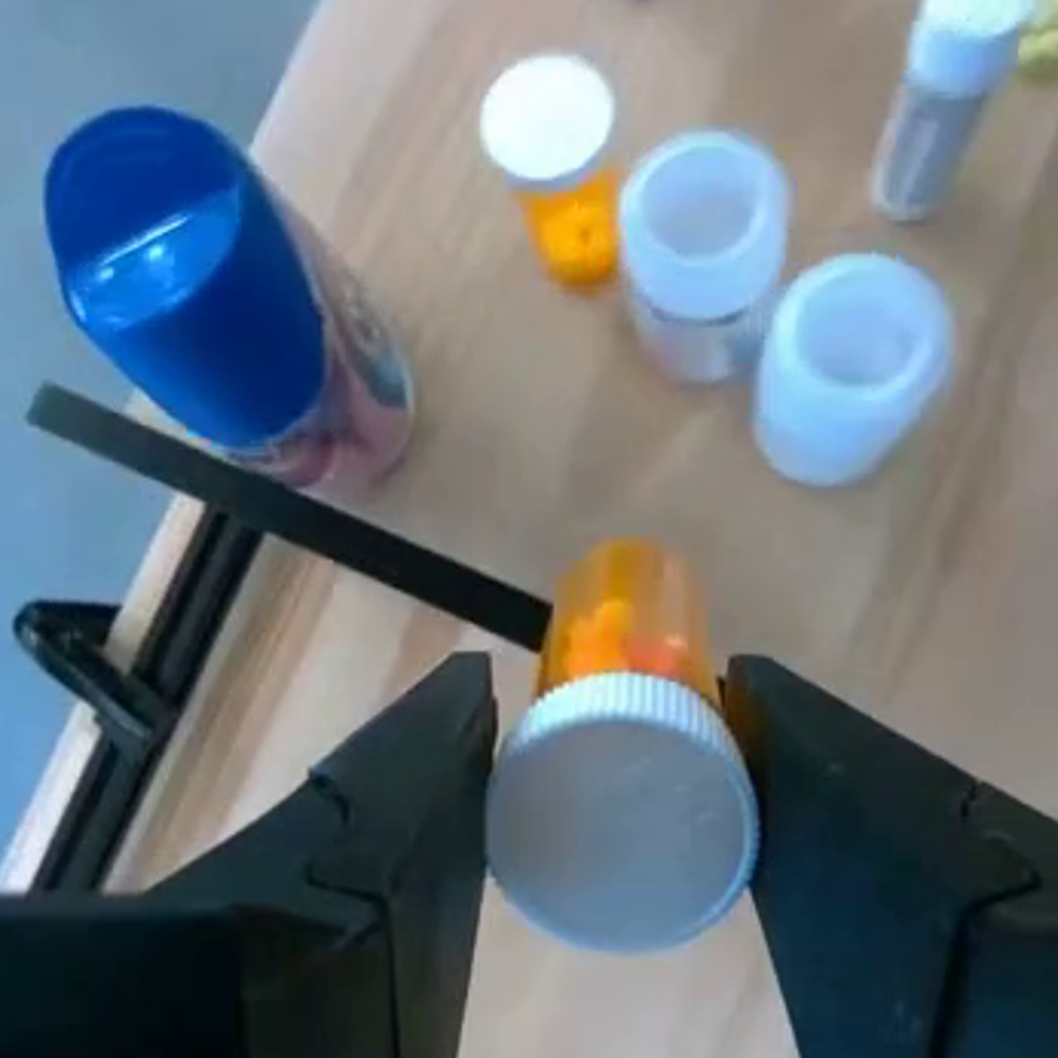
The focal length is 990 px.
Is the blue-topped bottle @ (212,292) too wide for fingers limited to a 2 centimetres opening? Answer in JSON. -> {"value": true}
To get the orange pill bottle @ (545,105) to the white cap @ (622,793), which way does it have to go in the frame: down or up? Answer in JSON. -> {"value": "down"}
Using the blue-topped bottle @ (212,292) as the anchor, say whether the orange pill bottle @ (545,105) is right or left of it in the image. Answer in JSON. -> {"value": "right"}
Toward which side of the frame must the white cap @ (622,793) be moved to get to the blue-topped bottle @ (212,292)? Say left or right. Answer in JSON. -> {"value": "left"}
